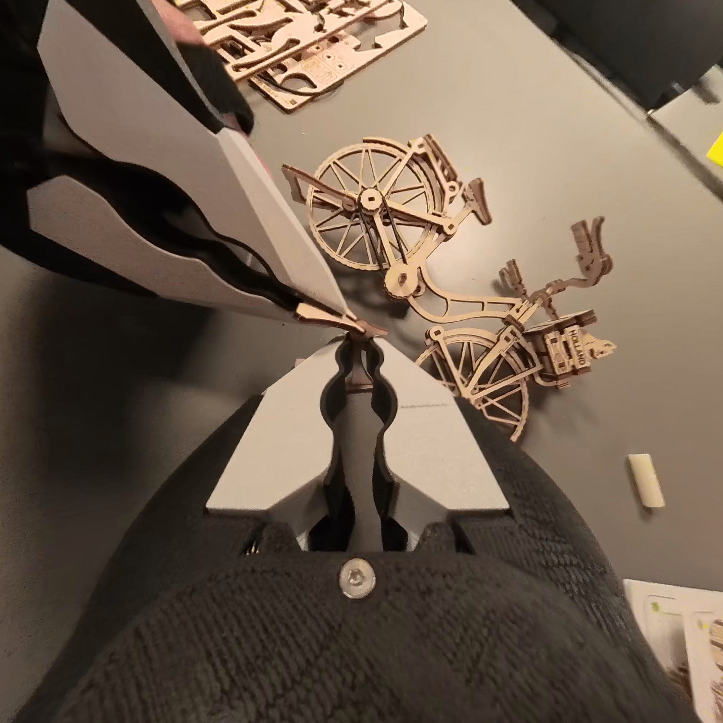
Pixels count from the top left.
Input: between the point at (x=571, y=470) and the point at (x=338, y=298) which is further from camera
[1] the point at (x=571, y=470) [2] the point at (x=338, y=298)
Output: 1
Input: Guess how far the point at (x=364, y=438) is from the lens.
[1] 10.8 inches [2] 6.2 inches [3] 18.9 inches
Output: 2
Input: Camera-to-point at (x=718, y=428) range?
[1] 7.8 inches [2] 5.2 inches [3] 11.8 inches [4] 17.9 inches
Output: 1
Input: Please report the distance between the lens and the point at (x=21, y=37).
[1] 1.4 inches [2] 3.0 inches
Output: 2
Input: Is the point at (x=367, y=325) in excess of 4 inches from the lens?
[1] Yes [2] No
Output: 1
